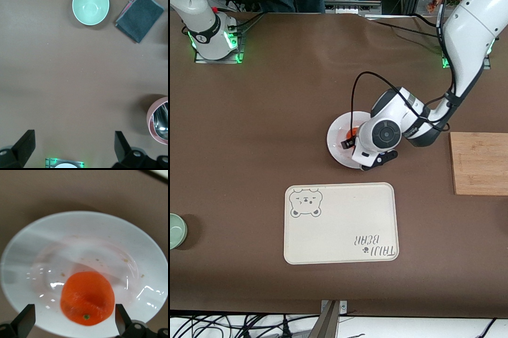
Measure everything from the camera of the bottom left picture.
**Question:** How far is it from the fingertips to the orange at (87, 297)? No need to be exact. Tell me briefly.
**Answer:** approx 2 cm

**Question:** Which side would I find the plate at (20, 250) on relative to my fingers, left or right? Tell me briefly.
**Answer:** The plate at (20, 250)? left.

